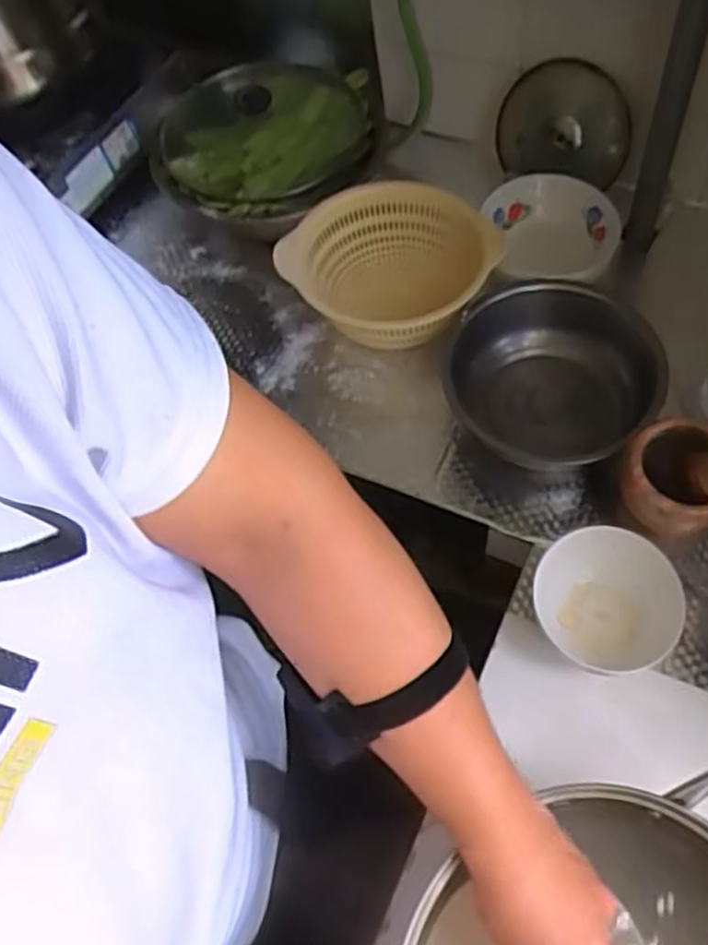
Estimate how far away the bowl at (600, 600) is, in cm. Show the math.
Opposite edges: (533, 600), (686, 600)
Real size ~ 13.5 cm
Size in pixels = 686 - 533 = 153 px
Focal length ~ 720 px
Depth = focal length * real size / size in pixels = 720 * 13.5 / 153 = 63.5 cm
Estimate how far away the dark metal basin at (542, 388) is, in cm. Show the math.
Opposite edges: (444, 377), (668, 377)
Real size ~ 22.9 cm
Size in pixels = 668 - 444 = 224 px
Depth = focal length * real size / size in pixels = 720 * 22.9 / 224 = 73.6 cm
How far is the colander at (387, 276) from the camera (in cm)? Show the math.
Opposite edges: (461, 198), (334, 327)
Real size ~ 19.5 cm
Size in pixels = sqrt((461 - 334)**2 + (327 - 198)**2) = 181 px
Depth = focal length * real size / size in pixels = 720 * 19.5 / 181 = 77.6 cm
